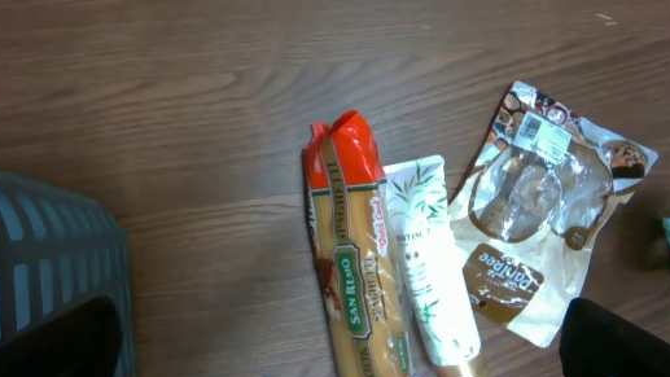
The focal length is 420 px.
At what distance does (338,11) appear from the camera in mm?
415

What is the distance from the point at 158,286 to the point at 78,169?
0.128 meters

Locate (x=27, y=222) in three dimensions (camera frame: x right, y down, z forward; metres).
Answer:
(-0.149, 0.016, 0.203)

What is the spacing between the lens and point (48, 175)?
1.216ft

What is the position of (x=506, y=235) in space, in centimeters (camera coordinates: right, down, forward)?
(16.5, 4.5, 40.7)

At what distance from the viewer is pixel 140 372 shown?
1.241ft

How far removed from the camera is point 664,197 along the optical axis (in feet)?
1.520

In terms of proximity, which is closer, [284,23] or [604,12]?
[284,23]

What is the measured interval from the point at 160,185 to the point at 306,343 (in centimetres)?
20.0

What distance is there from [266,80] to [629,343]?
1.222ft

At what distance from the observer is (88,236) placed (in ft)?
0.907

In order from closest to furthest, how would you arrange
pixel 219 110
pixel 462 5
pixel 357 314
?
pixel 357 314 < pixel 219 110 < pixel 462 5

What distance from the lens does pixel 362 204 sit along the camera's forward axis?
35.6 centimetres

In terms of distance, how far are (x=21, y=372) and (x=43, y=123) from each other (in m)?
0.381

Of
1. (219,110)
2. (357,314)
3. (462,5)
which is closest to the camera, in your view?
(357,314)

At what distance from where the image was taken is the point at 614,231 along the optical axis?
0.453 metres

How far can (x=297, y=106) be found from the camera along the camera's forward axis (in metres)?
0.406

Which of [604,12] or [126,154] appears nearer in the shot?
[126,154]

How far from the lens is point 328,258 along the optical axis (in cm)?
37.6

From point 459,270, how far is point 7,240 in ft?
1.056

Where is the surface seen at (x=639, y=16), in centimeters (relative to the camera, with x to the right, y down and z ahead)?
(34.7, -19.7, 46.7)

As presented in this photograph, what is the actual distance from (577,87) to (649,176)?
130 mm

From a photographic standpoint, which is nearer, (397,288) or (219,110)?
(397,288)
